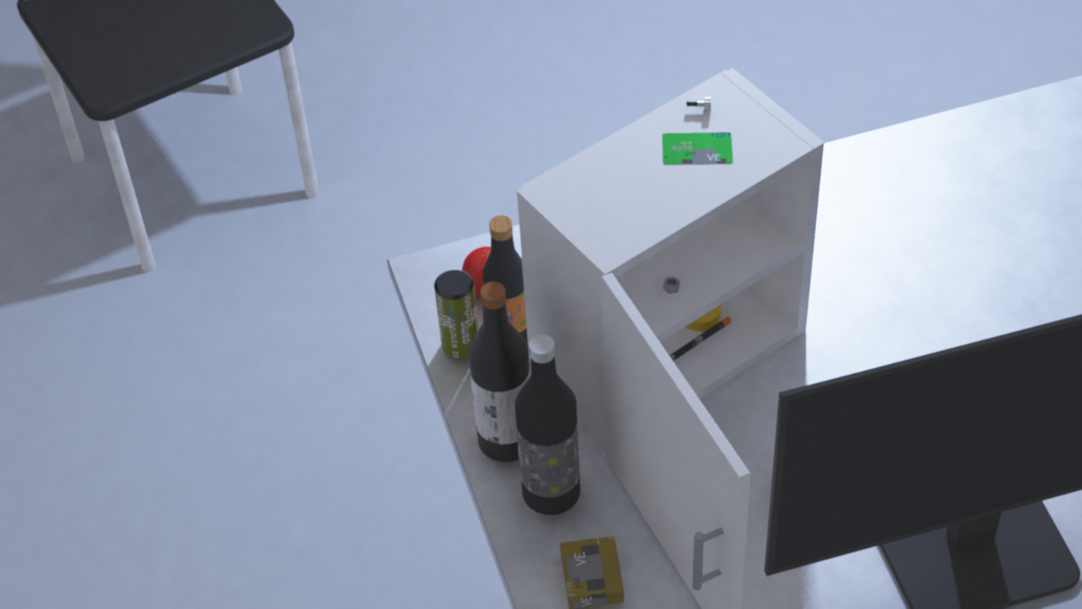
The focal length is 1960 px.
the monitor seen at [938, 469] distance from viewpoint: 7 ft
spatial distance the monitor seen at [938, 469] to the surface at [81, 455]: 7 ft
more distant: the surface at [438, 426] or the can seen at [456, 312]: the surface at [438, 426]
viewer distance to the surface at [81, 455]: 12 ft
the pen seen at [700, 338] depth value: 9 ft
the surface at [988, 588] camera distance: 8 ft
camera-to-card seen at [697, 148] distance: 8 ft
